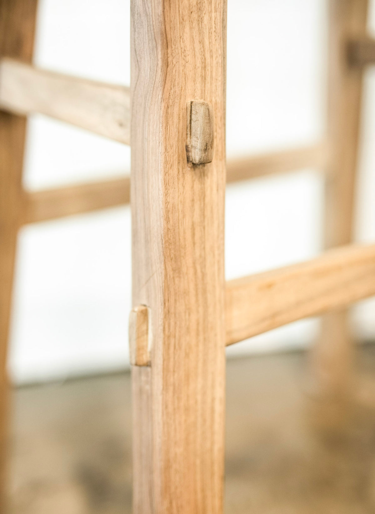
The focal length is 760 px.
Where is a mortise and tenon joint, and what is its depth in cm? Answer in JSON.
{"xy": [200, 132], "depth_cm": 35.0}
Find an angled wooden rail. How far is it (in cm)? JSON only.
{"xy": [121, 187], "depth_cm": 54.7}
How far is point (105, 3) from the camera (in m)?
0.717
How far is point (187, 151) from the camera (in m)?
0.353
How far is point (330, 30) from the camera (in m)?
0.648
